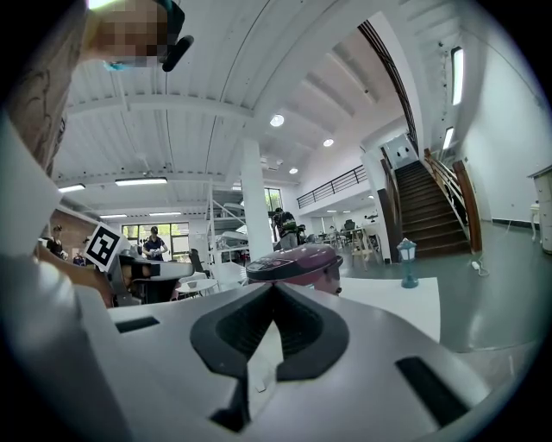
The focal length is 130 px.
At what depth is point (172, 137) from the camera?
166.5 centimetres

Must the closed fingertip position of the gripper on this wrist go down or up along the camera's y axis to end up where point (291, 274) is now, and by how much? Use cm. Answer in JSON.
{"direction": "down", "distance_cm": 10.4}

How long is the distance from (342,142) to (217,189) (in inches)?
288.42

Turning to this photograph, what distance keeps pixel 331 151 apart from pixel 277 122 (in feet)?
13.479

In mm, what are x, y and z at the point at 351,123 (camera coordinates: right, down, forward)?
(3972, -5023, 5401)

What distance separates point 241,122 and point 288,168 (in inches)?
264.97

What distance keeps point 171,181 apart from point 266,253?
296.2 centimetres

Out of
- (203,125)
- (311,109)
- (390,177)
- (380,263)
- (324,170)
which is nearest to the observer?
(203,125)

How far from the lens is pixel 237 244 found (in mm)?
1750

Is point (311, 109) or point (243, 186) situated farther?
point (311, 109)

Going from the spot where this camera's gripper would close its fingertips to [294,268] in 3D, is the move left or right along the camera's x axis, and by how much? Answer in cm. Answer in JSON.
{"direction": "right", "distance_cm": 5.9}

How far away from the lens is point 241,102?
1442mm

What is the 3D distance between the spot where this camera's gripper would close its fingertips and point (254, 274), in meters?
0.298

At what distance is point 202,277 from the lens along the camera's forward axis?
1.966 metres

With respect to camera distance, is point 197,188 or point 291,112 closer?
point 197,188

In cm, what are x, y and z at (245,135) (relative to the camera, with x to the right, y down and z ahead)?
(-48.3, -131.7, 183.2)

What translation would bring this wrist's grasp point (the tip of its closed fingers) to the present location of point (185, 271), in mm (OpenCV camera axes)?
(-153, 42, 90)

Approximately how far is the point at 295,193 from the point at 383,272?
8140 millimetres

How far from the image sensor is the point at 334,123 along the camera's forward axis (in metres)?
5.635

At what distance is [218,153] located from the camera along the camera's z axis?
240.2cm

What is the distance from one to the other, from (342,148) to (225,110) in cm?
691.4

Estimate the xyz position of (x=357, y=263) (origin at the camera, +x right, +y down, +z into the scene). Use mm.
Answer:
(1715, 955, 2408)

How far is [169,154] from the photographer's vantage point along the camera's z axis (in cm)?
199.2

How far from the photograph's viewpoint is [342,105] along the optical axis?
4628 mm

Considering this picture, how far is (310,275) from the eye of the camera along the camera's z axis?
357 mm

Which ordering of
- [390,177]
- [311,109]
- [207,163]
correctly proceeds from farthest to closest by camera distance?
[311,109], [390,177], [207,163]
